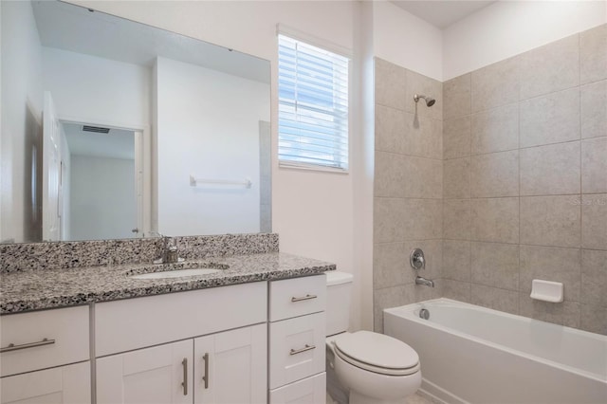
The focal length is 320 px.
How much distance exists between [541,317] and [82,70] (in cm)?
287

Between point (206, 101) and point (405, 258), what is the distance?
1723 mm

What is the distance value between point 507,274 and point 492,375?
78 centimetres

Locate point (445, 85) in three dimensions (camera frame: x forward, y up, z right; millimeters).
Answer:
(2623, 951, 1161)

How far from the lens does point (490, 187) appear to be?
2303 millimetres

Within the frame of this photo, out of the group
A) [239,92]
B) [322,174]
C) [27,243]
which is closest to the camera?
[27,243]

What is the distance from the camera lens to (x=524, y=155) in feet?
6.98

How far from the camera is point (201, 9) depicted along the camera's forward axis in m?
1.66

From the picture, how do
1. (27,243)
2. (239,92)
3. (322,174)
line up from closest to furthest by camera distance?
1. (27,243)
2. (239,92)
3. (322,174)

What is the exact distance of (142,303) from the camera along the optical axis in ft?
3.19

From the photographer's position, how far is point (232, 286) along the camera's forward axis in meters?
1.14

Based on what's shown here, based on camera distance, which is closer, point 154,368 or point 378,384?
point 154,368

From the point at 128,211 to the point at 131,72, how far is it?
2.14 ft

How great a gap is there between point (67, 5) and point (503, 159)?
2.62 meters

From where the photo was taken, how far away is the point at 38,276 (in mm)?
1127

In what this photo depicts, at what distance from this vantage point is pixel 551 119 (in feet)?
6.58

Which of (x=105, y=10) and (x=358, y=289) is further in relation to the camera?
(x=358, y=289)

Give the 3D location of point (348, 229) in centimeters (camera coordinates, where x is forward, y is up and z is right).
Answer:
(225, -20, 32)

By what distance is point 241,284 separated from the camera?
1.15 m

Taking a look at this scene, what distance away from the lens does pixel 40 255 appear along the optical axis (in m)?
1.26

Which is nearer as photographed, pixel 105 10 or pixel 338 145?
pixel 105 10

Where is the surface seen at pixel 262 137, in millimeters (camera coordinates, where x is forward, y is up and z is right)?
(1868, 379, -241)

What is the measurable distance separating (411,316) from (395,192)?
85 centimetres
